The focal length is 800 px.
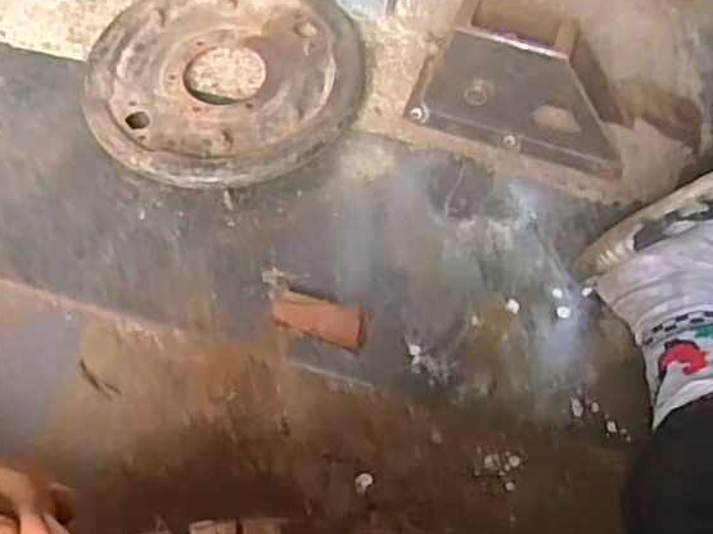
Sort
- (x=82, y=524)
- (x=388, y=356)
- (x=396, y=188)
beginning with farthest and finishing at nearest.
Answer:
(x=396, y=188) → (x=388, y=356) → (x=82, y=524)

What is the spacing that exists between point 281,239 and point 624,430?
0.370 metres

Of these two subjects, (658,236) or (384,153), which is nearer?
(658,236)

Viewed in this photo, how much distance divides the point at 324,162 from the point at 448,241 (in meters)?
0.157

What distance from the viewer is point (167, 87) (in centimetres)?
85.9

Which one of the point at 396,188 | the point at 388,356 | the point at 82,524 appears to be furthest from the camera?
the point at 396,188

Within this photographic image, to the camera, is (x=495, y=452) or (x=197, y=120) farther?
(x=197, y=120)

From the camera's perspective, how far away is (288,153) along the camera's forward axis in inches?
31.81

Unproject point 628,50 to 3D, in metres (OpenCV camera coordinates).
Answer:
(0.304, -0.241, 0.899)

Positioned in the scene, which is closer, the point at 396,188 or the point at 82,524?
the point at 82,524

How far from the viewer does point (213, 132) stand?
32.75 inches

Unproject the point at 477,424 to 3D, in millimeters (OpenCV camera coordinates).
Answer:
(108, 141, 717)

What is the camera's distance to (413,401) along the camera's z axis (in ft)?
2.379

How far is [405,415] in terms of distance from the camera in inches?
28.33

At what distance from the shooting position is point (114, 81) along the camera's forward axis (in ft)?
2.813

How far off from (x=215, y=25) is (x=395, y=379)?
1.471 ft

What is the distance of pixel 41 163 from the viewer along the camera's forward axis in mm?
829

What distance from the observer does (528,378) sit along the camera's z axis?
0.734 metres

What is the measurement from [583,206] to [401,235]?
193 mm

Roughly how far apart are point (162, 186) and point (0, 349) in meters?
0.225

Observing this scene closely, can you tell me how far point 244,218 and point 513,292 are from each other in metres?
0.276

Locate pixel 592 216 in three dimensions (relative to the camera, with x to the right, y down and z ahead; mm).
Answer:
(243, -52, 824)

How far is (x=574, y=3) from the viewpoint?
3.023 ft
